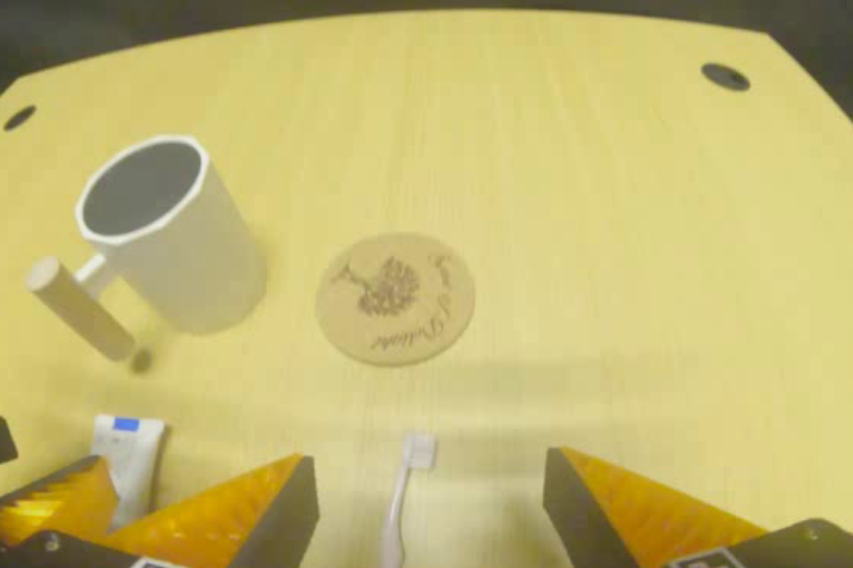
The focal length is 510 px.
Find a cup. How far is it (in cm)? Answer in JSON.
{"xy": [162, 226], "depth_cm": 18.7}
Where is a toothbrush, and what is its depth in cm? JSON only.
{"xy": [417, 449], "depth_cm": 22.1}
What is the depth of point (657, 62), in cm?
42.3
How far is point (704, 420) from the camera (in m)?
0.22
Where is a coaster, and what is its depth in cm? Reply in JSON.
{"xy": [397, 287], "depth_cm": 27.1}
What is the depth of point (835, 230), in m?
0.28
